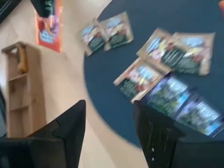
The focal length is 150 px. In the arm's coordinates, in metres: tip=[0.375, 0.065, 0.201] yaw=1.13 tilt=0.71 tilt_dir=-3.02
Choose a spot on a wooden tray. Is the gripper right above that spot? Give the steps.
Wooden tray: pixel (18, 88)
Spot straight below the gripper: (147, 115)
Offset right in the picture ≈ -0.321 m
Offset up in the picture ≈ 0.070 m
Picture right, in the arm's axes = (cos(yaw), sin(yaw)) = (cos(1.13), sin(1.13)) = (0.427, 0.904)
Picture up, in the arm's axes = (-sin(yaw), cos(yaw)) = (-0.904, 0.427)
Move = offset right × picture right + offset up × picture up = -0.321 × (0.427, 0.904) + 0.070 × (-0.904, 0.427) = (-0.200, -0.260) m
New position = tip + move = (0.375, 0.065) + (-0.200, -0.260) = (0.175, -0.195) m
Distance to move = √((-0.200)² + (-0.260)²) = 0.328 m
Lined up (within 0.02 m)? 0.328 ≥ 0.02, so no
